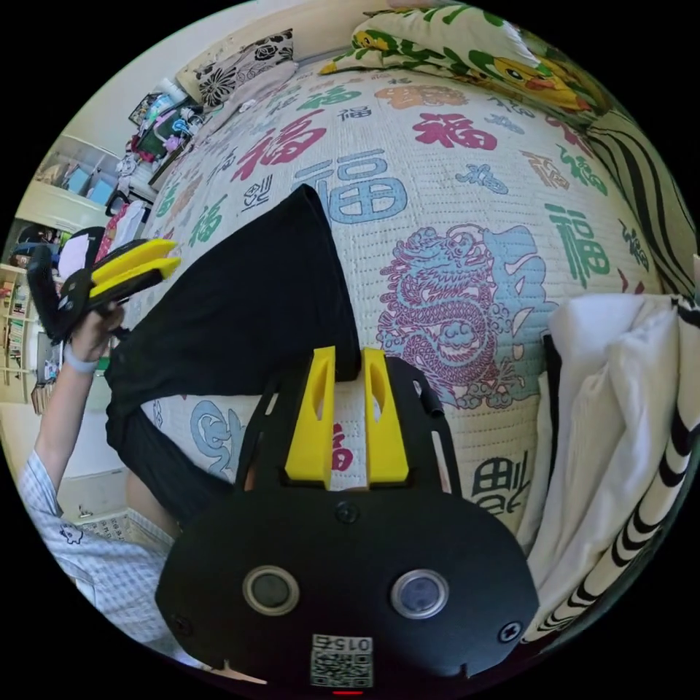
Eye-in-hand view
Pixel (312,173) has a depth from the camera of 20.6cm.
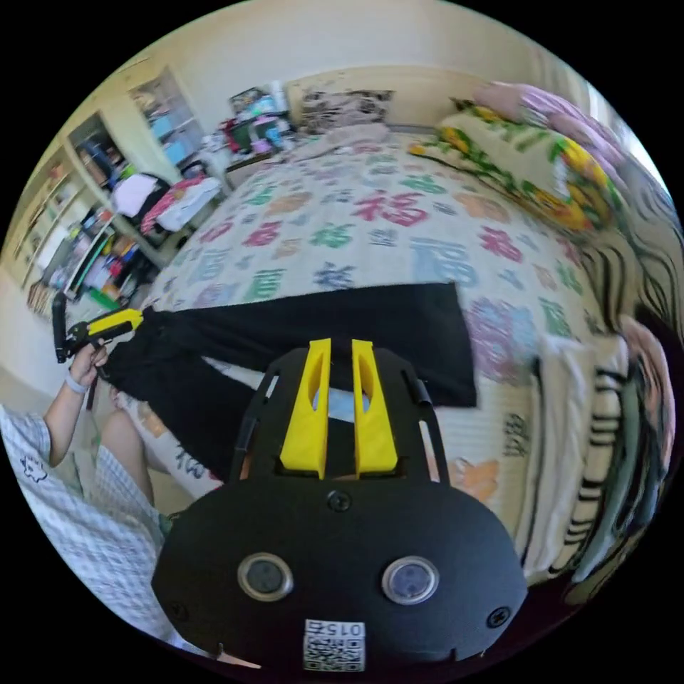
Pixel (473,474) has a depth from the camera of 21.5cm.
